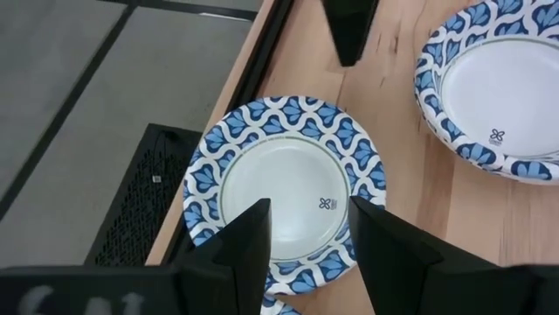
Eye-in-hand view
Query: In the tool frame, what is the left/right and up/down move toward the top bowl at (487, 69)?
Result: 20 cm right, 5 cm up
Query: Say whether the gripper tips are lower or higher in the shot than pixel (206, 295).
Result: higher
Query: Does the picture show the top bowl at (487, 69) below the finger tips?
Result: no
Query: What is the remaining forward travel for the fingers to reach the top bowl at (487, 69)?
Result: 21 cm
